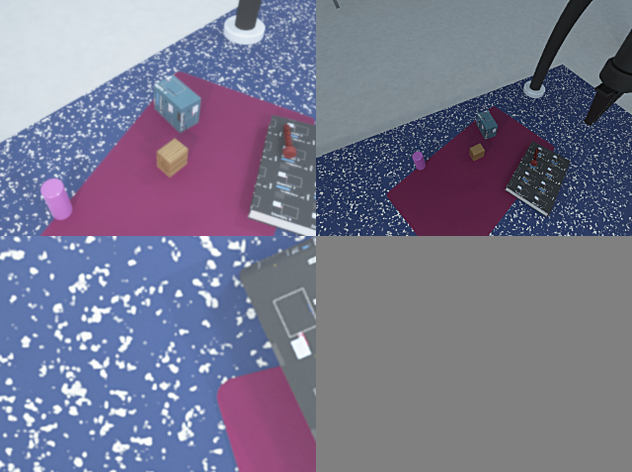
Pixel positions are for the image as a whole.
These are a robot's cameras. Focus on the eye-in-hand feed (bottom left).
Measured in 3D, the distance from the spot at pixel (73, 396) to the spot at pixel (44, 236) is 4in.
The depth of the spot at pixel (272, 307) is 12in.
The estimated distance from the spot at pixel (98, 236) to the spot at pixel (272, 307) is 4in.
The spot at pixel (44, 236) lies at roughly 14in from the camera.
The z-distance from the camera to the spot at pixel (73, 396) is 15in.
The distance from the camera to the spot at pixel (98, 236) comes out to 14in.
